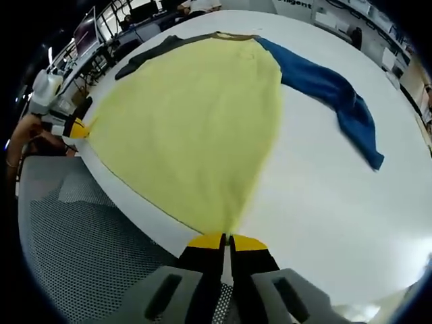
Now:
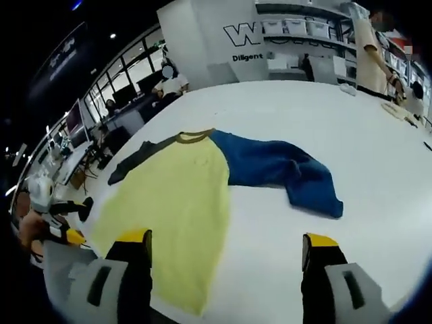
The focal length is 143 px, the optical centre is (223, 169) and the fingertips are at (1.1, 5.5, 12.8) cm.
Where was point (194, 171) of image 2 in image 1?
[236, 62]
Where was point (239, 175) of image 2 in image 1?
[292, 79]
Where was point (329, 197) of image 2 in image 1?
[371, 144]
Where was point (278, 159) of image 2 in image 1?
[331, 84]
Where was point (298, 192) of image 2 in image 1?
[348, 122]
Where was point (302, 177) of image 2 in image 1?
[353, 111]
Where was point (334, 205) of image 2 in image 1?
[375, 155]
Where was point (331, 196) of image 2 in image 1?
[372, 144]
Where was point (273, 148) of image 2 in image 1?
[326, 73]
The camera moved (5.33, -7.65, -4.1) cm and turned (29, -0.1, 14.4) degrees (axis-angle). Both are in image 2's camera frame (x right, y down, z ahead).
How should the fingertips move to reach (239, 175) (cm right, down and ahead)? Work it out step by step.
Match in image 1: (292, 79)
Lens distortion: too large to triangulate
Estimated depth ≈ 27.3 cm
Right of the camera = (x − centre x) × depth / focal length = (239 − 223) × 27.3 / 143 = 3.1 cm
Down from the camera = (y − centre y) × depth / focal length = (175 − 169) × 27.3 / 143 = 1.1 cm
Offset = (right, down, depth) − fingertips = (3.1, 1.1, 27.3) − (1.1, 5.5, 12.8) = (2.0, -4.4, 14.5) cm
Between the fingers? no
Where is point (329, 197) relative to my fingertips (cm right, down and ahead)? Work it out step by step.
Match in image 1: (371, 144)
Lens distortion: too large to triangulate
Estimated depth ≈ 18.9 cm
Right of the camera ≈ 17.7 cm
Down from the camera ≈ 4.7 cm
Offset = (right, down, depth) − fingertips = (17.7, 4.7, 18.9) − (1.1, 5.5, 12.8) = (16.6, -0.8, 6.1) cm
Between the fingers? no
